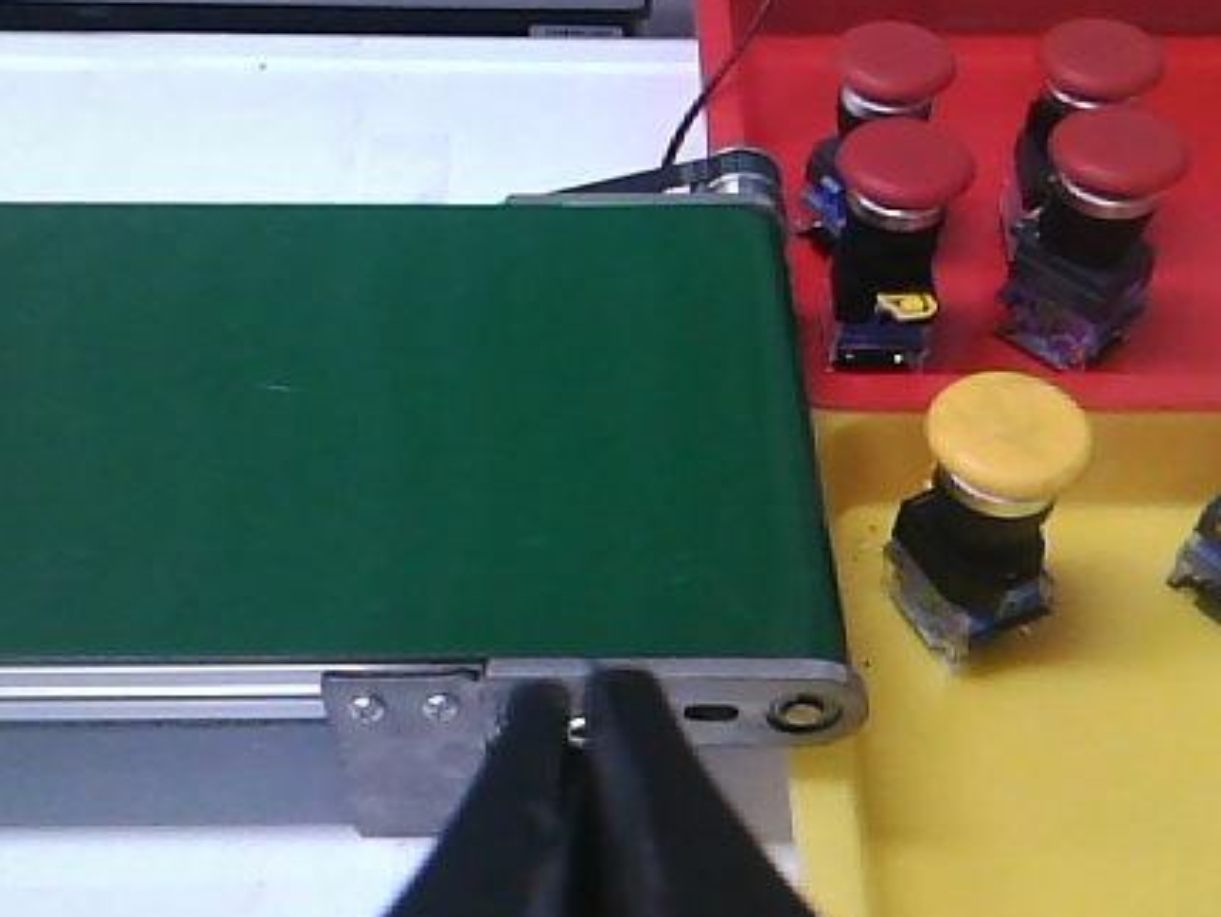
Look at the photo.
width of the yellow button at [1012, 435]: 3.6 centimetres
